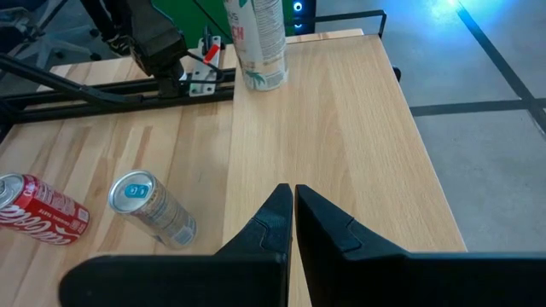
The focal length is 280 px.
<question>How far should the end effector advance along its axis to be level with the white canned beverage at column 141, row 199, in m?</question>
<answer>Approximately 0.158 meters.</answer>
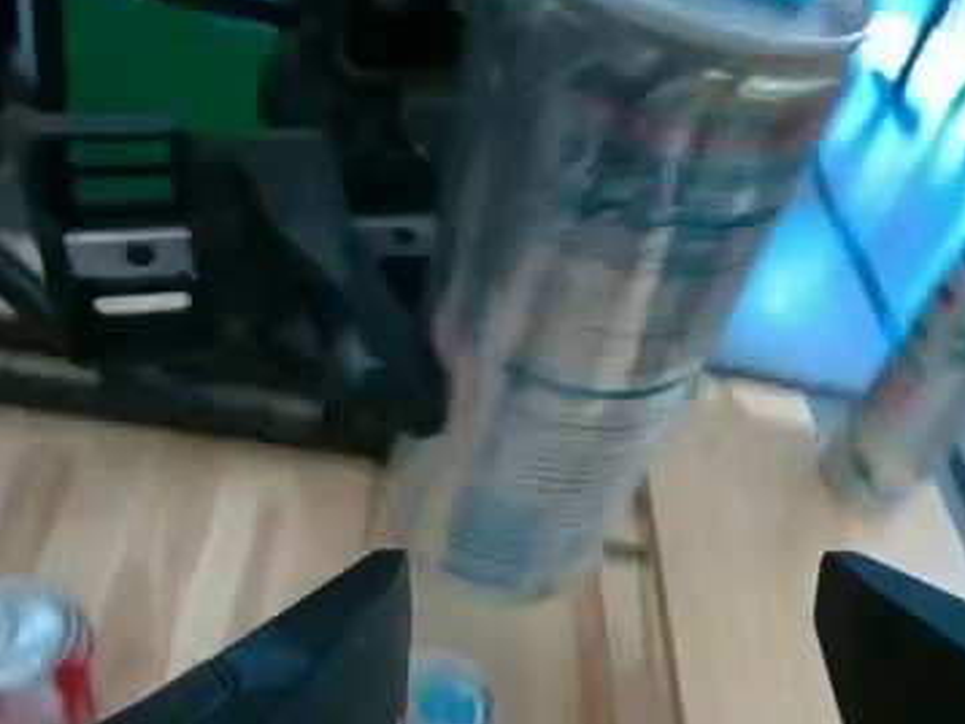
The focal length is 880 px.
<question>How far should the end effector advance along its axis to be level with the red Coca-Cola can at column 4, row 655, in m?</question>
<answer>Approximately 0.200 meters.</answer>
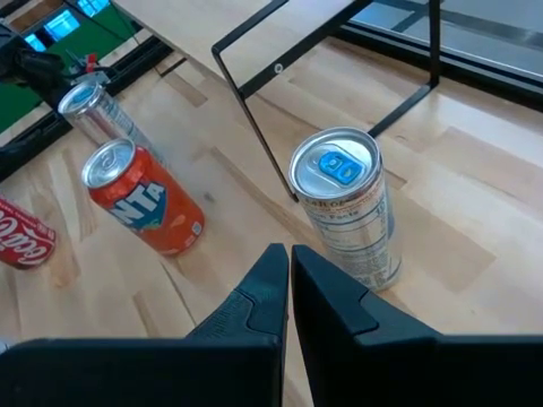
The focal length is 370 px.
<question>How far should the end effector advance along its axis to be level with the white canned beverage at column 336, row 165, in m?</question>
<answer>Approximately 0.102 meters.</answer>
